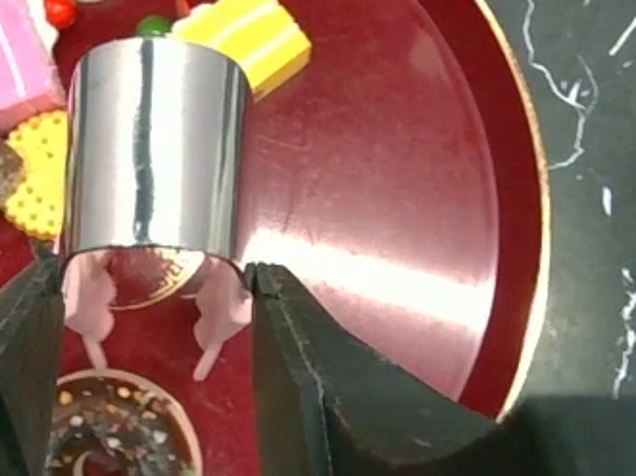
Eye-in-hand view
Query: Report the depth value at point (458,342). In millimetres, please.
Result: ~313 millimetres.
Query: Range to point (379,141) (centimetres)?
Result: ~31.8 centimetres.
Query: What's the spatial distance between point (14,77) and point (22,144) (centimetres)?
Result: ~2.7 centimetres.
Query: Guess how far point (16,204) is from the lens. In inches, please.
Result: ~11.5 inches.
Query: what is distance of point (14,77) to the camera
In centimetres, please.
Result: ~27.9 centimetres.
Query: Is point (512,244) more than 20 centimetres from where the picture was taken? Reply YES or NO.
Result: YES.
